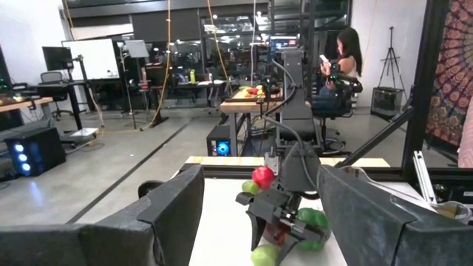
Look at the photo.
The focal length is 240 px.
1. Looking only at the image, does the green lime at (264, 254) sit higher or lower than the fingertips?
In the image, the green lime at (264, 254) appears lower than the fingertips.
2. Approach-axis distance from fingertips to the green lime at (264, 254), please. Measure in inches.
10.1 inches in the pointing direction.
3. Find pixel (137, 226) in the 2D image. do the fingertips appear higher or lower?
The fingertips are higher in the 2D image.
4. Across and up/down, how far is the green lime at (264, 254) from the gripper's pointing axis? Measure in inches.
Shift 1.5 inches right and 12.5 inches down.
